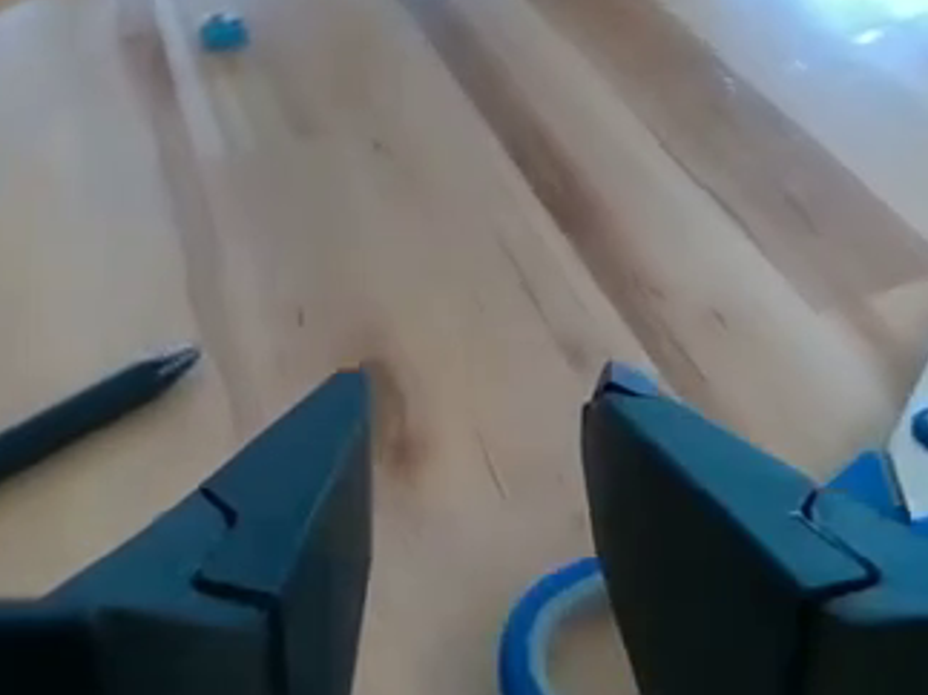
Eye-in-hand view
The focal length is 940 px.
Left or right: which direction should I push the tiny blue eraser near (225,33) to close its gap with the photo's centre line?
Right.
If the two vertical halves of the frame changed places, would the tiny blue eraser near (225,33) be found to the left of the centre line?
No.
